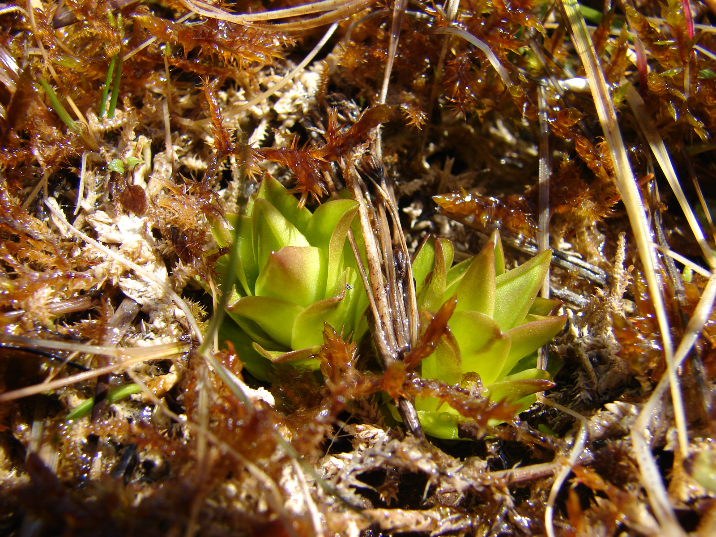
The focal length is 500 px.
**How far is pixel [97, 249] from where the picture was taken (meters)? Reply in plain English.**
It's roughly 0.055 meters from the lens.

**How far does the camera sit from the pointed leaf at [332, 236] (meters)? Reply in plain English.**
0.052 meters or so.

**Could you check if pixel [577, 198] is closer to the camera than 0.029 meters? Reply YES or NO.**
NO

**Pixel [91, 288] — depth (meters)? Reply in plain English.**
I'd say 0.055 meters.

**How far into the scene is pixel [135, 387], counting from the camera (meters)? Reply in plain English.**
About 0.051 meters from the camera.

